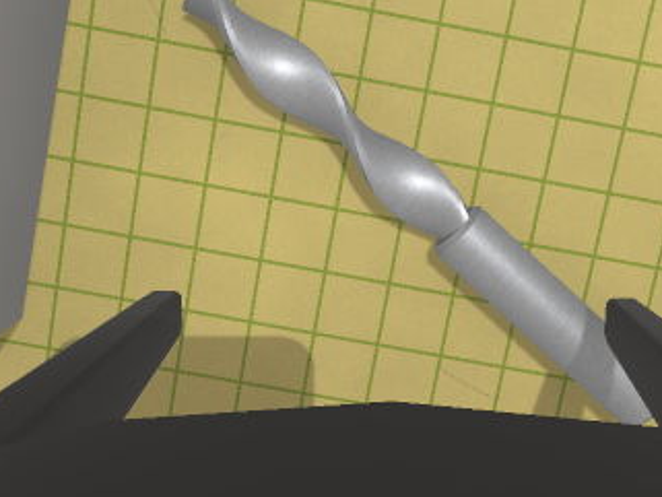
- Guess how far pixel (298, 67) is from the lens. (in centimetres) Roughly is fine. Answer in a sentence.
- The camera sees pixel (298, 67) at a depth of 15 centimetres.
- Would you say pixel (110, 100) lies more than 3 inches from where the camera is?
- Yes
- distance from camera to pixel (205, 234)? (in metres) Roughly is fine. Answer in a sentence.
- Looking through the camera, pixel (205, 234) is about 0.16 metres away.
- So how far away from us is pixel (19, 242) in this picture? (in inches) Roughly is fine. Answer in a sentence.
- From the viewpoint of this photo, pixel (19, 242) is 6 inches away.
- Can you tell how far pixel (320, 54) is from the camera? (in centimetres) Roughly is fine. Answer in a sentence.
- The z-distance from the camera to pixel (320, 54) is 15 centimetres.
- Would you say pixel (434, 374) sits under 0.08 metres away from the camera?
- No
